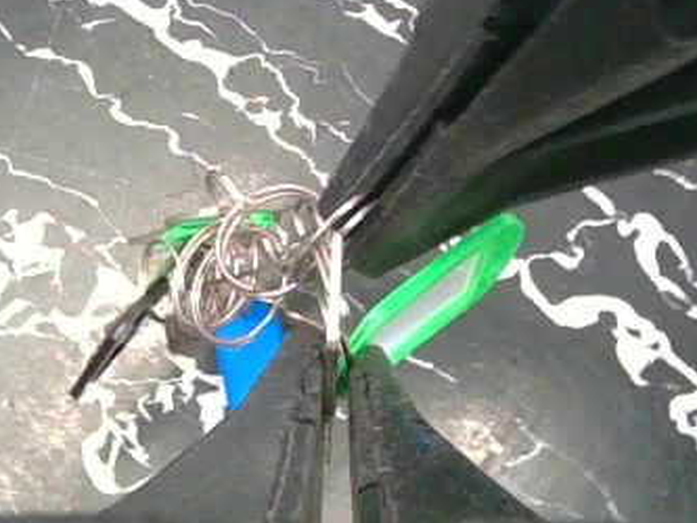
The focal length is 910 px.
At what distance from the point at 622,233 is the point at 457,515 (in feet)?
0.992

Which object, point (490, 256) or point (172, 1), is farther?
point (172, 1)

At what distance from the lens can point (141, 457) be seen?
0.962 feet

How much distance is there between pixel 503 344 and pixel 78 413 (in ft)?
0.498

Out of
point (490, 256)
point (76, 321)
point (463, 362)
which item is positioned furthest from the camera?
point (463, 362)

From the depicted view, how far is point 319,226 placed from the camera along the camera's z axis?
0.151 metres

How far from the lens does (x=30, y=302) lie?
0.298 m

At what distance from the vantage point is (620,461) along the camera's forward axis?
1.094ft

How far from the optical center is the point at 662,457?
0.338m

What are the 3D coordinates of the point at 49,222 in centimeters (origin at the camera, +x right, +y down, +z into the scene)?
(-10.2, -1.3, 30.7)

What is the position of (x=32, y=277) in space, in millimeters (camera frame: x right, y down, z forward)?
(-105, 5, 301)

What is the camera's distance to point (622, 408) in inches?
13.37

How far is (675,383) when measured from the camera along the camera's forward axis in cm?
34.8

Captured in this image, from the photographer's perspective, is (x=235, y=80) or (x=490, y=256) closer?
(x=490, y=256)

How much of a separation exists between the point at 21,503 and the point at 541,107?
0.230 meters

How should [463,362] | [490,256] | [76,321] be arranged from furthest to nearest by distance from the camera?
1. [463,362]
2. [76,321]
3. [490,256]

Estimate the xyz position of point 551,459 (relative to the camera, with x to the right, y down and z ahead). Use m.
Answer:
(0.073, 0.071, 0.327)

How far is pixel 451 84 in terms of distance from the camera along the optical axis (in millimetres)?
123

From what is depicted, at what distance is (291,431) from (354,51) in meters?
0.275

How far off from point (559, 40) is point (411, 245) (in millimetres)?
49

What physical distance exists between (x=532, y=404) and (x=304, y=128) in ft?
0.435

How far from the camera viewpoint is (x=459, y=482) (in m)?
0.088
